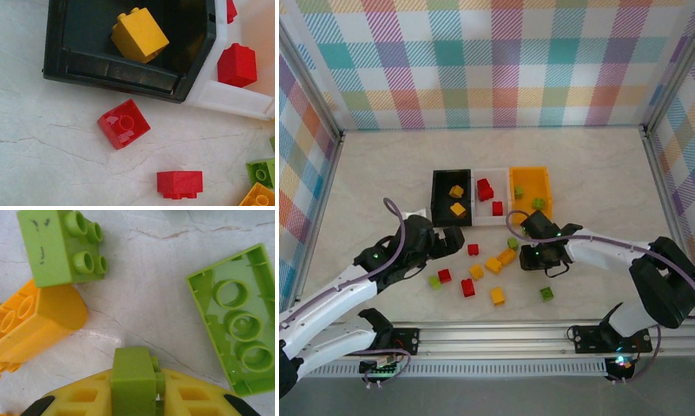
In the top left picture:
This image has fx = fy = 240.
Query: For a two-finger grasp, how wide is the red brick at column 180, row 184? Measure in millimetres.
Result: 25 millimetres
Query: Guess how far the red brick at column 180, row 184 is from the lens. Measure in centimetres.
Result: 20.6 centimetres
